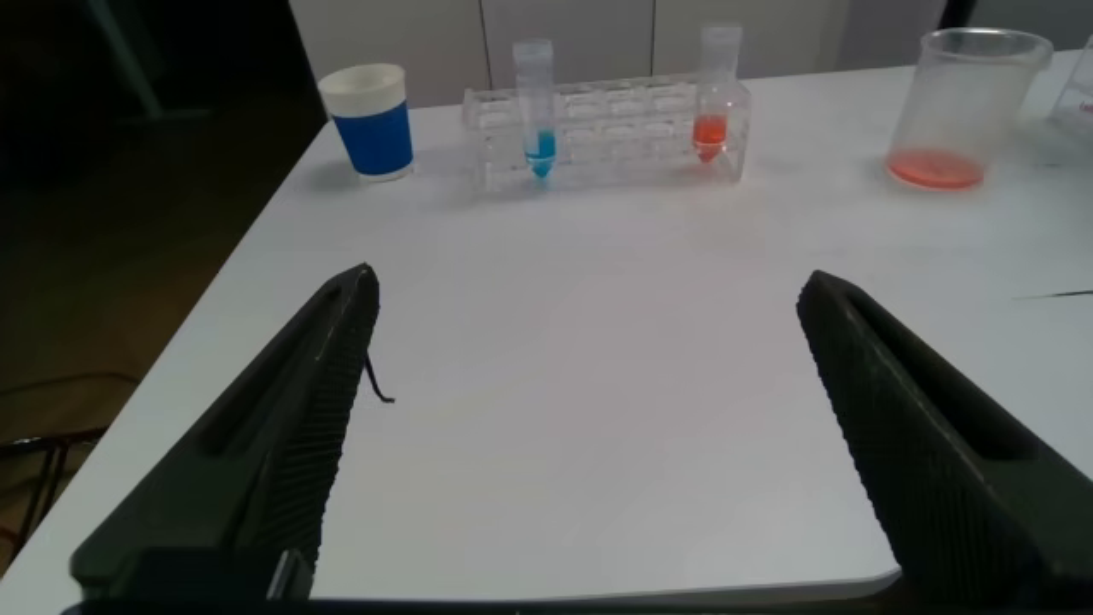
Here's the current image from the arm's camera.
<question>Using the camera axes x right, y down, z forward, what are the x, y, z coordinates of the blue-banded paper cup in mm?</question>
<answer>(-150, -185, 474)</answer>
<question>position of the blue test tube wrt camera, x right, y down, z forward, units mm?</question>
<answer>(-2, -200, 434)</answer>
